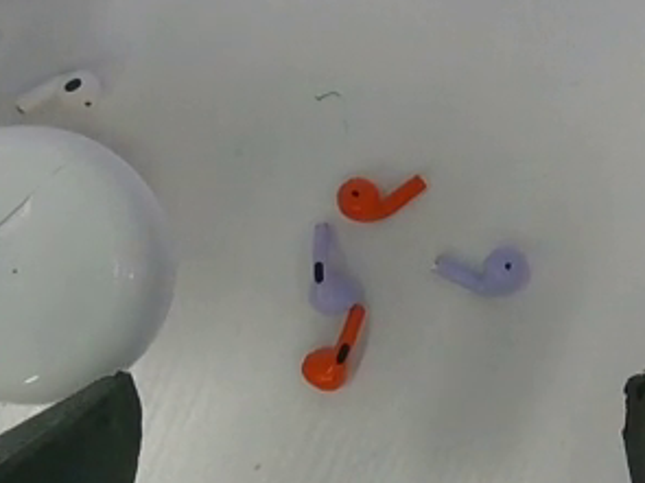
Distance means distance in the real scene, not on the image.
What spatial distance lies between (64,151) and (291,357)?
0.560 ft

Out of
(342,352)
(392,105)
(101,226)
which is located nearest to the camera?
(101,226)

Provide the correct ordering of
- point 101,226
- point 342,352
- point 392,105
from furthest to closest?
point 392,105 > point 342,352 > point 101,226

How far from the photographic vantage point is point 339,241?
1.018ft

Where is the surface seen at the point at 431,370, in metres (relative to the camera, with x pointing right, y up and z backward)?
(0.040, -0.046, -0.303)

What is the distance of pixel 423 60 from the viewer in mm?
316

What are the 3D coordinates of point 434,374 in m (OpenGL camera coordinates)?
(0.040, -0.048, -0.303)

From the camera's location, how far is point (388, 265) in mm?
308

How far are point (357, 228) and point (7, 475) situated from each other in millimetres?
219

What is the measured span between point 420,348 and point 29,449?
21.0 cm

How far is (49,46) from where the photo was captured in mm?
327

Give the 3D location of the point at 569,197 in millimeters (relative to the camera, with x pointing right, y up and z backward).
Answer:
(90, 16, -307)

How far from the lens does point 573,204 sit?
1.005 feet

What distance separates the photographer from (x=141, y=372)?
0.310 meters

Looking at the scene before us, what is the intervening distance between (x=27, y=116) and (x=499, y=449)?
8.27 inches

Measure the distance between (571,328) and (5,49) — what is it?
0.758 feet

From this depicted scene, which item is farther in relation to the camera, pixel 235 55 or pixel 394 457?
pixel 235 55

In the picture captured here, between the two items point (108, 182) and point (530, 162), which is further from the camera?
point (530, 162)

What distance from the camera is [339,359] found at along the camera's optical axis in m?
0.293

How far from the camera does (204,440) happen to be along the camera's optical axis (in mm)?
306

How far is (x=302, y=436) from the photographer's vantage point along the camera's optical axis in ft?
0.995

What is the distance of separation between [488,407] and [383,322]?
49mm

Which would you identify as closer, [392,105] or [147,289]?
[147,289]
